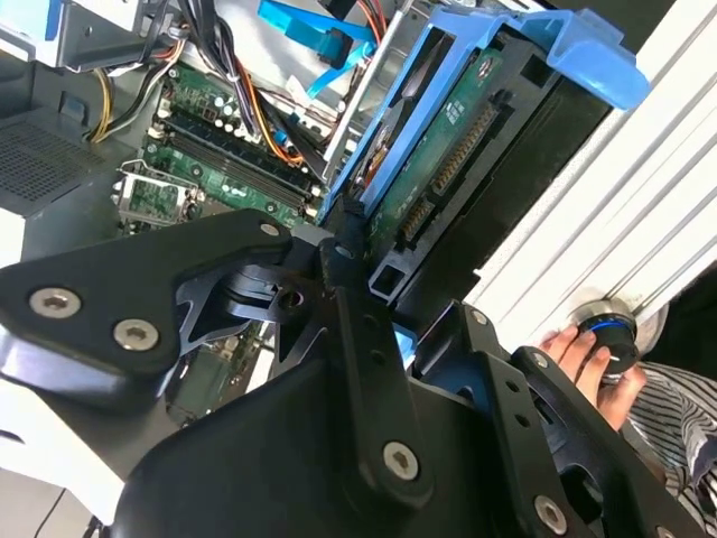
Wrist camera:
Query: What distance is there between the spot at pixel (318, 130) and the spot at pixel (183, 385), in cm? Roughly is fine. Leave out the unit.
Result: 26
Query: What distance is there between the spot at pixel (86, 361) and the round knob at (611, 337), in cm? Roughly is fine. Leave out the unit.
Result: 49
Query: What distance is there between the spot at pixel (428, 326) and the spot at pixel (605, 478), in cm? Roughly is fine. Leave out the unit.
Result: 6
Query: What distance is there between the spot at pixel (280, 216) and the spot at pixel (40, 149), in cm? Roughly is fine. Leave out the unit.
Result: 20
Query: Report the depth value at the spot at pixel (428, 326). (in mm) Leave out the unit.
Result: 137
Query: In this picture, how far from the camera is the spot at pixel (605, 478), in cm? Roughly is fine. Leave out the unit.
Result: 9
